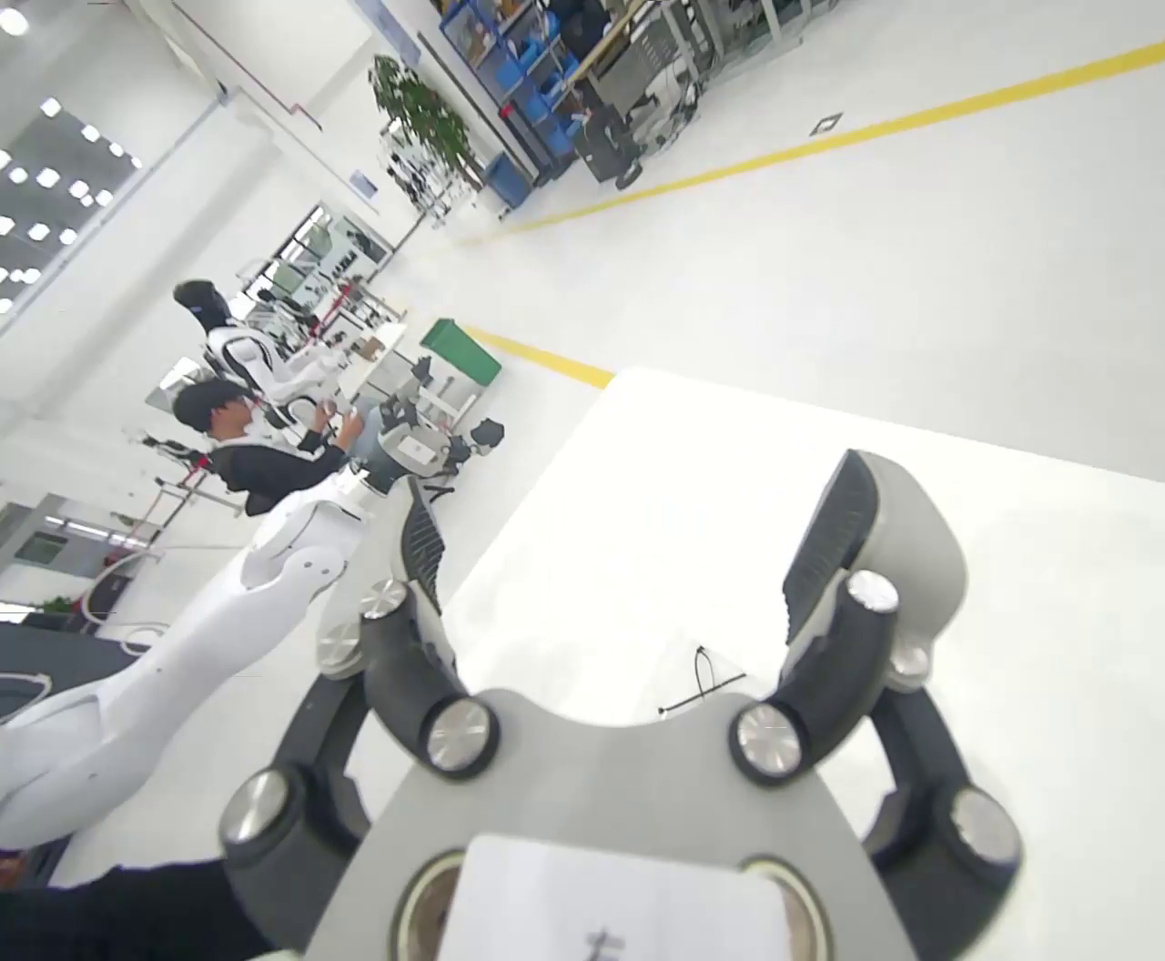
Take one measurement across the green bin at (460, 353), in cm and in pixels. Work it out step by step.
Real span ≈ 49.5 cm
Edges: (431, 329), (497, 373)
Span in the image = √((497 − 431)² + (373 − 329)²) = 79 px
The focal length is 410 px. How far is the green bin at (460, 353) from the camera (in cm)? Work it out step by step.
Distance from the camera = focal length × real span / span in the image = 410 × 49.5 / 79 = 256.9 cm
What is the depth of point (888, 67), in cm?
191.1
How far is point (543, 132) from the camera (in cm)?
426.1
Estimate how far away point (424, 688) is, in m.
0.066
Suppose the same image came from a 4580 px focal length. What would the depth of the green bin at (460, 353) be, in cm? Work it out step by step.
Distance from the camera = focal length × real span / span in the image = 4580 × 49.5 / 79 = 2869.7 cm
